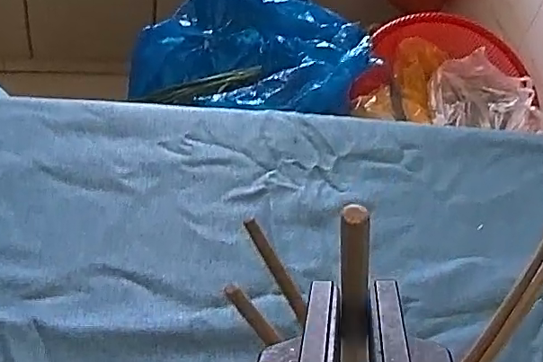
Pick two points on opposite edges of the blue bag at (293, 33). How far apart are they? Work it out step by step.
Real span ≈ 28.8 cm
Opposite edges: (159, 21), (368, 41)
Apparent span = √((368 − 159)² + (41 − 21)²) = 210 px
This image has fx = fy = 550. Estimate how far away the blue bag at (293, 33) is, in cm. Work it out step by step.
Depth = focal length × real span ÷ apparent span = 550 × 28.8 ÷ 210 = 75.4 cm
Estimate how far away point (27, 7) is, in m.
1.26
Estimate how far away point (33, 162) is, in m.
0.40
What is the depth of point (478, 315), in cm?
42.2
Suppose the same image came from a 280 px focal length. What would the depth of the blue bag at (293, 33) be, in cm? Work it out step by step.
Depth = focal length × real span ÷ apparent span = 280 × 28.8 ÷ 210 = 38.4 cm
